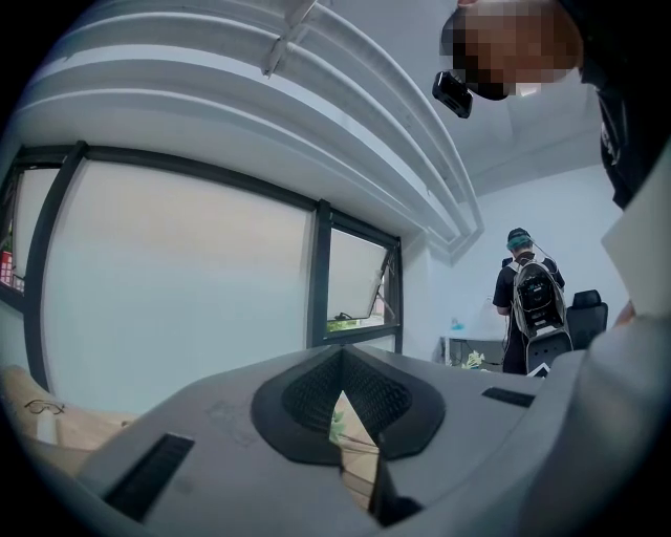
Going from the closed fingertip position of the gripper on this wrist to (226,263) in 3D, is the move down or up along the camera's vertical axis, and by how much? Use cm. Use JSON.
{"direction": "up", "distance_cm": 7.5}

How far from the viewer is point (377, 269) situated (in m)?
1.572

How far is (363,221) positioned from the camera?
121.7 centimetres

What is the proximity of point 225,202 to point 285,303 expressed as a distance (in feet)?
2.080

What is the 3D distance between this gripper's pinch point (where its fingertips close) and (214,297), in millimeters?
782

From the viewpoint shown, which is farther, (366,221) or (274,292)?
(366,221)

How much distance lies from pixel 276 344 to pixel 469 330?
2206 mm

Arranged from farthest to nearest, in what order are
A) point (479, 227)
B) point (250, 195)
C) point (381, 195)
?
point (479, 227) → point (381, 195) → point (250, 195)

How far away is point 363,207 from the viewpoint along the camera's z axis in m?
1.044

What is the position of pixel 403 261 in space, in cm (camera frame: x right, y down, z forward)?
(63.9, -6.2, 145.5)

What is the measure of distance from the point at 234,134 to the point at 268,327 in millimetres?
925

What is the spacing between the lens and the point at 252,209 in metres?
0.787

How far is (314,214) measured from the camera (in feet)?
3.335

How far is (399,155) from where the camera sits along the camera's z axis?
797mm

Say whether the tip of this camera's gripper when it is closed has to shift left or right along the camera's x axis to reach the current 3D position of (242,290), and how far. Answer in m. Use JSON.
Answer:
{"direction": "left", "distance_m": 0.474}

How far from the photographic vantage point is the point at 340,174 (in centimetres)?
76.2

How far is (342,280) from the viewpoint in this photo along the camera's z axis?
1291 millimetres

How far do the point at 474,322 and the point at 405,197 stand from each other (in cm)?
176.7

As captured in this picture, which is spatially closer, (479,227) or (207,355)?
(207,355)

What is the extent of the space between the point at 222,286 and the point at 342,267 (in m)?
0.866

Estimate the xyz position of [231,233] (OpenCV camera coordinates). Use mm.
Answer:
(-533, -177, 709)

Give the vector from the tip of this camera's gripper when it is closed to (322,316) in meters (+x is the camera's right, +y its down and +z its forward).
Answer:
(-0.089, 0.223, 0.776)

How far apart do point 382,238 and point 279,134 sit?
1083 mm

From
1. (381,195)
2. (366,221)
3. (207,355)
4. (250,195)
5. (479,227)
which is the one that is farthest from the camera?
(479,227)

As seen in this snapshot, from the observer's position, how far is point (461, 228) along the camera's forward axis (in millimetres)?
1608

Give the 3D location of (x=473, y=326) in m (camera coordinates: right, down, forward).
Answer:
(1.730, 0.742, 1.571)

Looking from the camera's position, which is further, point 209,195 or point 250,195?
point 250,195
